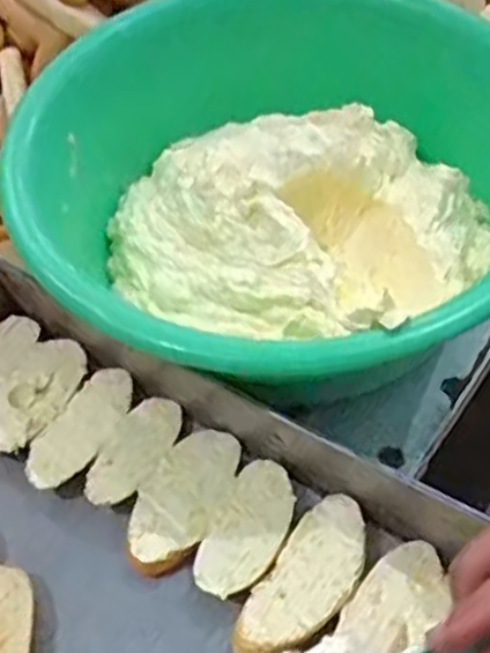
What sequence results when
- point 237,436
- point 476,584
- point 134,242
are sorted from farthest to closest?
point 134,242, point 237,436, point 476,584

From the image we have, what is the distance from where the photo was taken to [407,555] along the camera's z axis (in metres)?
0.413

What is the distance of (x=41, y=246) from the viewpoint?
43.1 centimetres

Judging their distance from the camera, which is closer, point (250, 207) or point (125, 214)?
point (250, 207)

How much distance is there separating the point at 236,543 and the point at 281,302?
133 millimetres

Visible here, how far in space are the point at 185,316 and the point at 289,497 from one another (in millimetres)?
121

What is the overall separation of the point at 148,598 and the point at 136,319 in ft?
0.496

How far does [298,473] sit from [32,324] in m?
0.194

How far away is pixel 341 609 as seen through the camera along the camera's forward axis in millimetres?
400

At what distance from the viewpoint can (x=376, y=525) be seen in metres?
0.438

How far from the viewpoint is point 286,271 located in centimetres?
46.4

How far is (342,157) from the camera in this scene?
1.616 ft

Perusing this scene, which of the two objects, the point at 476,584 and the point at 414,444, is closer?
the point at 476,584

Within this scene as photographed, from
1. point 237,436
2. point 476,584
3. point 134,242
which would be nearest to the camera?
point 476,584

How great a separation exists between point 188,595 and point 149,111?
32.6 centimetres

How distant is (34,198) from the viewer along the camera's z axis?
459 millimetres

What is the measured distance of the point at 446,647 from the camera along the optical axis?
268 mm

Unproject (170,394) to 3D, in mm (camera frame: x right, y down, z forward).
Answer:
(-44, 41, 491)

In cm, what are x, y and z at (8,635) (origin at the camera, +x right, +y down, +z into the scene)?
(-11.9, 15.5, 40.5)

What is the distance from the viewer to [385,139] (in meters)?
0.531

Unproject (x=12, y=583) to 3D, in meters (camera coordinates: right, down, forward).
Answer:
(-0.122, 0.134, 0.425)

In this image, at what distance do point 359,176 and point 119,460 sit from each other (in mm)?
220

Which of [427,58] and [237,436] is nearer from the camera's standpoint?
[237,436]
